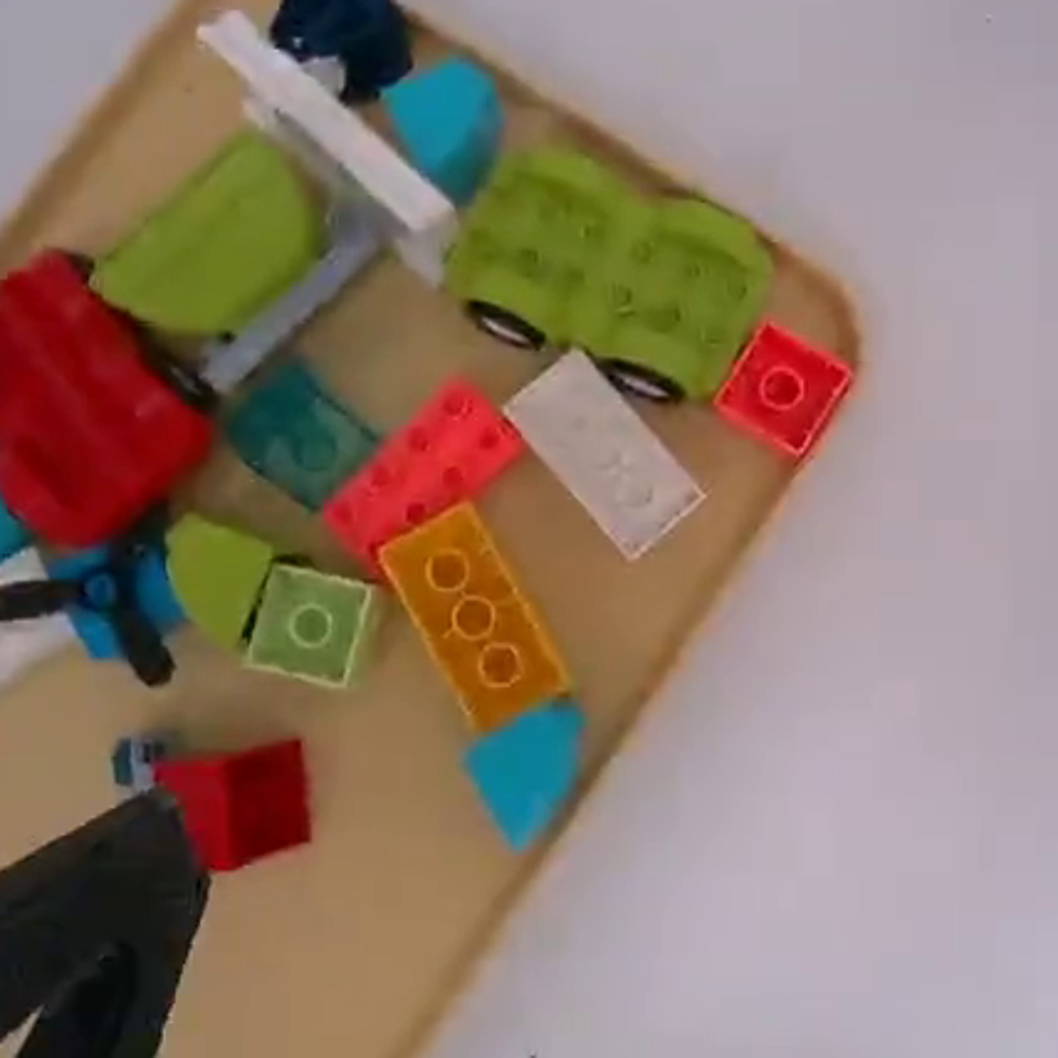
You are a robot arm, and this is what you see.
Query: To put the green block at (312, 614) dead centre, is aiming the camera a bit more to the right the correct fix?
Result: no
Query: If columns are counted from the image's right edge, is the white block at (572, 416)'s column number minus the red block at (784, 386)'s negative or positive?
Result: positive
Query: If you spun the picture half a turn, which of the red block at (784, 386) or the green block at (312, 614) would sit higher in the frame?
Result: the green block
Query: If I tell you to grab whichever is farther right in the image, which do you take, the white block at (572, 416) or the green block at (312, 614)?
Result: the white block
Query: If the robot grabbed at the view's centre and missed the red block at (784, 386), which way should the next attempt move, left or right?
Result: right
